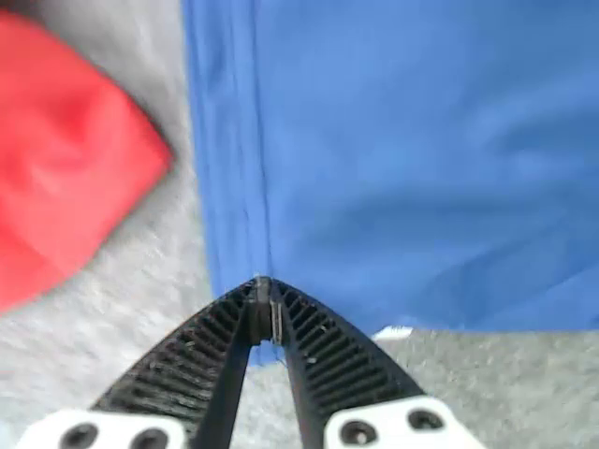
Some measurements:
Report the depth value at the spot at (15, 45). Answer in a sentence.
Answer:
The camera is 133 mm from the spot at (15, 45).
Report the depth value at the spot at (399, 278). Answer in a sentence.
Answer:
The camera is 163 mm from the spot at (399, 278).
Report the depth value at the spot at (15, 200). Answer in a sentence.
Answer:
The camera is 151 mm from the spot at (15, 200).
